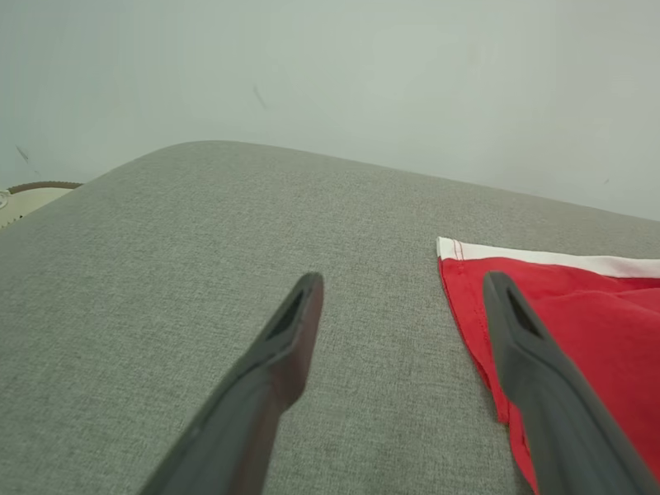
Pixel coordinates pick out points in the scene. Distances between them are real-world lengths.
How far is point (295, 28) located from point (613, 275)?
52.3 cm

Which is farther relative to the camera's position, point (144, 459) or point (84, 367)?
point (84, 367)

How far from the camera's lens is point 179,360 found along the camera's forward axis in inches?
8.44

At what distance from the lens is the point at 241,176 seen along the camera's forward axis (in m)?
0.405

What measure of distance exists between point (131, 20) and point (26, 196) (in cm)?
35.4

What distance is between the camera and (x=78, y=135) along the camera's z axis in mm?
740

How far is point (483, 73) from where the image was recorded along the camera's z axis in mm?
555

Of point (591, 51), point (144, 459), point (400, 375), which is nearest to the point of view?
point (144, 459)

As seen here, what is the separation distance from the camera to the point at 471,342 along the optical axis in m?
0.219

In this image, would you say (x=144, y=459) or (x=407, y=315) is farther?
(x=407, y=315)

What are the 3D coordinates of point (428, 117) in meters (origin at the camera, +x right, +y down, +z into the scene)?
(0.146, -0.195, 0.598)

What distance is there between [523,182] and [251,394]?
2.078 ft

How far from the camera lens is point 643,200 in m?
0.571

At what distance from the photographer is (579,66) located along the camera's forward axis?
1.703 feet

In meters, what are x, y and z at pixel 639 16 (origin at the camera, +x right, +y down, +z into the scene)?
(0.404, -0.308, 0.476)

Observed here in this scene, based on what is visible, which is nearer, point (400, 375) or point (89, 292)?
point (400, 375)

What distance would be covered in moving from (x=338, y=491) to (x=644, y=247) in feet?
1.178

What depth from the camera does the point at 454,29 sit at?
1.775ft

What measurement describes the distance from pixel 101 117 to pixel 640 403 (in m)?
0.804

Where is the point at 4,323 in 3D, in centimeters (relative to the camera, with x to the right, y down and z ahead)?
(-17.4, 4.1, 23.5)

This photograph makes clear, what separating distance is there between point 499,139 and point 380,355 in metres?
0.489

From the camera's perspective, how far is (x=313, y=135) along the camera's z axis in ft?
2.133

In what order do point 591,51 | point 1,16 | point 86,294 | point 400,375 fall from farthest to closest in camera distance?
point 1,16 > point 591,51 > point 86,294 > point 400,375
